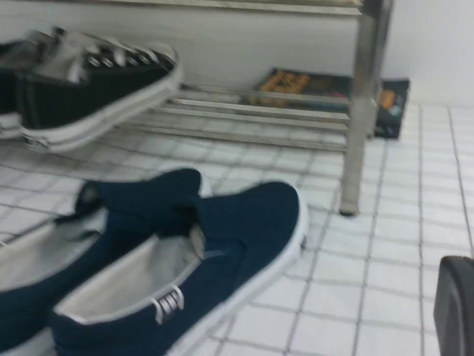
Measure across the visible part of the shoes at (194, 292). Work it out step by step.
Real size ≈ 8.7 cm
Opposite edges: (149, 239), (219, 322)
Size in pixels = sqrt((219 - 149)^2 + (322 - 239)^2) = 109 px
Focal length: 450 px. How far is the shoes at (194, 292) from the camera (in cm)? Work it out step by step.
Depth = focal length * real size / size in pixels = 450 * 8.7 / 109 = 35.9 cm
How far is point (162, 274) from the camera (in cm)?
35.9
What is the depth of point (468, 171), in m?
0.605
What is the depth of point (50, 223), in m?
0.370
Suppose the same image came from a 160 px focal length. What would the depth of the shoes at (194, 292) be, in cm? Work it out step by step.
Depth = focal length * real size / size in pixels = 160 * 8.7 / 109 = 12.8 cm
